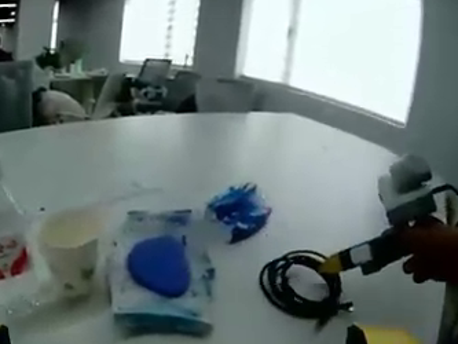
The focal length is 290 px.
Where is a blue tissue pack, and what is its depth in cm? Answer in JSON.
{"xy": [241, 208], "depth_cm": 51.1}
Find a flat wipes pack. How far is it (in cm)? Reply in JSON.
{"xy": [161, 311], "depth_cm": 29.3}
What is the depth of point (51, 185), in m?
0.537
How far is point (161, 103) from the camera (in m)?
2.658
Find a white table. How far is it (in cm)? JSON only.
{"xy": [248, 153], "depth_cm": 80.1}
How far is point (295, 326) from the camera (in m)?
0.297
